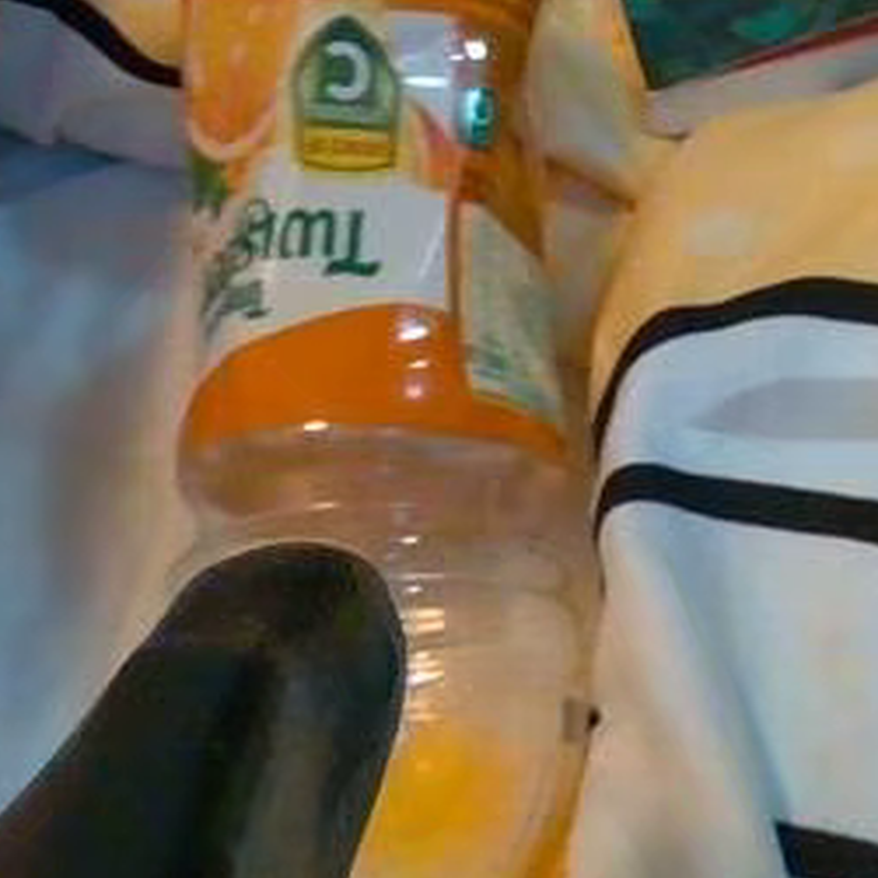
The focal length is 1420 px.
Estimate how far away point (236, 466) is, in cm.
18.5
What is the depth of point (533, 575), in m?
0.186
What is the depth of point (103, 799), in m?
0.068
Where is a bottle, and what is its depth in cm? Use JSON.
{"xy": [372, 411], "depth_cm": 17.9}
